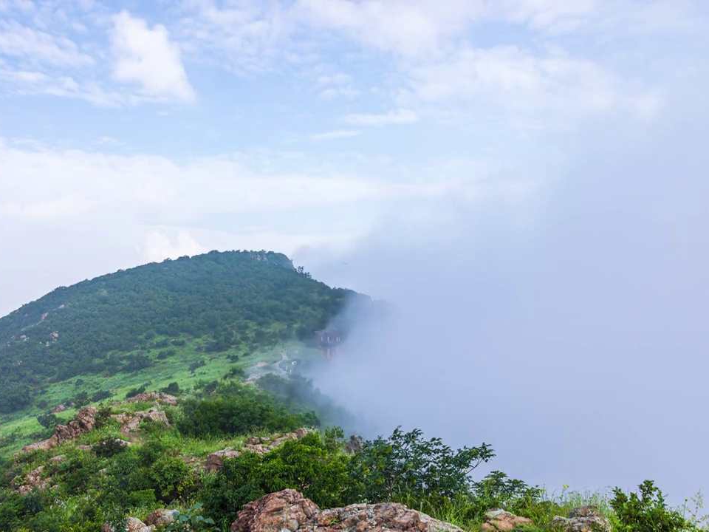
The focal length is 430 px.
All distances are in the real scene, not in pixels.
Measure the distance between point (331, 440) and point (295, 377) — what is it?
54.2 m

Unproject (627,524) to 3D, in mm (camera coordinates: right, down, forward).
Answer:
(4622, 4484, 7896)

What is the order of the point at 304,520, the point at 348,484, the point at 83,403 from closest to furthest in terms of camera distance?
the point at 304,520 → the point at 348,484 → the point at 83,403

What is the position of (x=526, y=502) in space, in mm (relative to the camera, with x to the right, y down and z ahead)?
(3740, 5303, 9963)

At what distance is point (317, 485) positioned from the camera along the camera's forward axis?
32.1ft

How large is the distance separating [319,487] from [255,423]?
18.4 meters

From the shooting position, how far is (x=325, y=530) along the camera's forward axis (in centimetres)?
720

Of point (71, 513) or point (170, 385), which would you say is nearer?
point (71, 513)

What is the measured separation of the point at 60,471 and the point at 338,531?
18.9 meters

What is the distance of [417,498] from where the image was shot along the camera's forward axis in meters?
9.94

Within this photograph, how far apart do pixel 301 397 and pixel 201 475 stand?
53400 mm

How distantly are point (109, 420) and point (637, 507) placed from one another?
91.3 feet

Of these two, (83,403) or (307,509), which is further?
(83,403)

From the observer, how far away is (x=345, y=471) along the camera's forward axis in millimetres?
10424

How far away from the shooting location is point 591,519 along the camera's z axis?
8136 mm

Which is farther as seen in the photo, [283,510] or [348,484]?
[348,484]

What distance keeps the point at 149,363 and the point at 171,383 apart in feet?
80.2

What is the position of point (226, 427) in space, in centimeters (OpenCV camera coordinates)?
(-805, 1018, 2582)

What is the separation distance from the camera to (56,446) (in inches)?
927

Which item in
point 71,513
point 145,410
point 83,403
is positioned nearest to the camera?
point 71,513

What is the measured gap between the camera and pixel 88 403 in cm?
5321

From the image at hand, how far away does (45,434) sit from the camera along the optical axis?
35.7 m

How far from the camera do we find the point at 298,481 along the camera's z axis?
999cm
